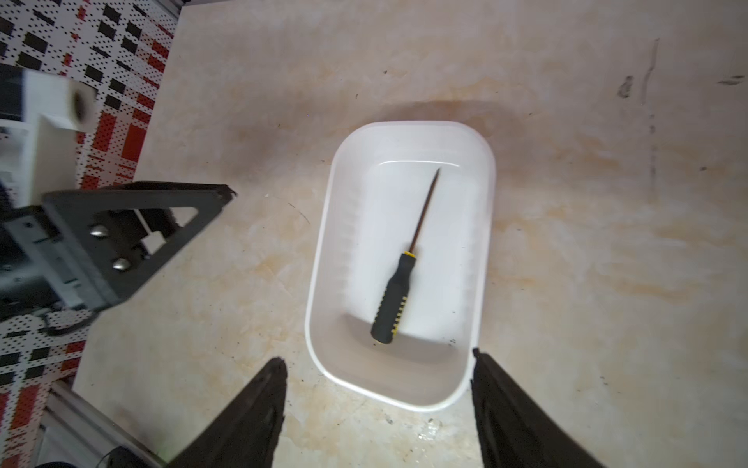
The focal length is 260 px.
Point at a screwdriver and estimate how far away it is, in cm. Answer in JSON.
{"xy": [398, 285], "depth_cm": 28.1}
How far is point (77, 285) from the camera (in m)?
0.15
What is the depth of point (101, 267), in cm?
15.5
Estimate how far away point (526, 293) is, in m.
0.26
